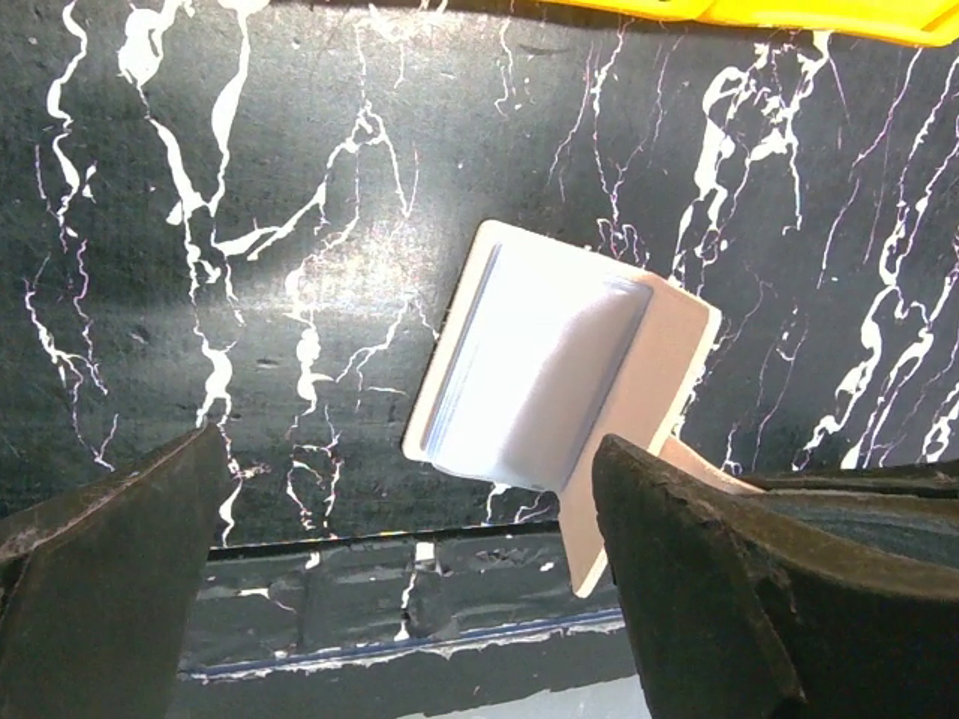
Given the gripper's current pointing direction, how far ahead of the fingertips is the pocket @ x=468, y=361 in centimetres? 9.0cm
I'm aiming for the pocket @ x=468, y=361: left or right from here? right
Tell me the along-axis distance from the gripper's tips to the metal rail @ x=420, y=592. In centimetres, please. 3.6cm
Could you tell me how far to the left or right the metal rail @ x=420, y=592 is from the fingers in centimetres? 0.5cm right
